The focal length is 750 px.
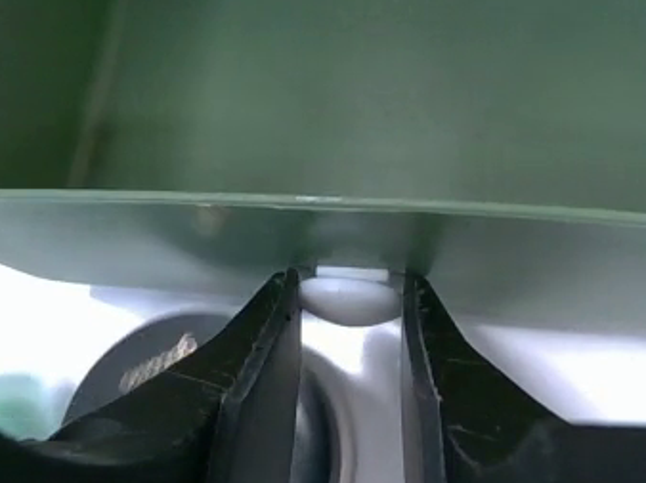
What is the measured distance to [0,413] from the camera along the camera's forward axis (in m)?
0.204

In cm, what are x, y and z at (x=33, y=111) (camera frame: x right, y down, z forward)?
(-7.0, -3.2, 18.7)

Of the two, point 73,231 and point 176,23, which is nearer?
point 73,231

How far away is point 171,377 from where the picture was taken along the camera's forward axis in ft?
0.313

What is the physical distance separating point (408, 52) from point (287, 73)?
0.033 m

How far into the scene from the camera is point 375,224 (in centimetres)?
11.9

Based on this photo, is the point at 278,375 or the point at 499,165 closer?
the point at 278,375

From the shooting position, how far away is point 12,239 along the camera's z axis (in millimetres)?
155

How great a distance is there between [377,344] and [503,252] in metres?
0.069

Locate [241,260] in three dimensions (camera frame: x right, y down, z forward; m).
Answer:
(-0.016, 0.004, 0.150)

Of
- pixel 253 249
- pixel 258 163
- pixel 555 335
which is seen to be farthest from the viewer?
pixel 258 163

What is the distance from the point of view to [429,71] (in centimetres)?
19.3

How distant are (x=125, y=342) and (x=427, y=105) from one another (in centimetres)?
9.3

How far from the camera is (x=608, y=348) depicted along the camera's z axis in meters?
0.172

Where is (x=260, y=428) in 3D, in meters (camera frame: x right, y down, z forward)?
(-0.008, 0.024, 0.100)

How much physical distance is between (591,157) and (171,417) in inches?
5.15

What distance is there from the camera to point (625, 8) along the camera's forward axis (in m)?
0.185

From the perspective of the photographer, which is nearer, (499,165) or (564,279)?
(564,279)

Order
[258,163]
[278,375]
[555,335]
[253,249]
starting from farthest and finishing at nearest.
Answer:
[258,163]
[555,335]
[253,249]
[278,375]

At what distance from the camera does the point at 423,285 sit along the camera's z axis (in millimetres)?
134

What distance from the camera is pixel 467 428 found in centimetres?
7.6

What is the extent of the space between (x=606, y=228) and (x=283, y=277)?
6.2 cm

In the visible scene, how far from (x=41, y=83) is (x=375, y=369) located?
108mm
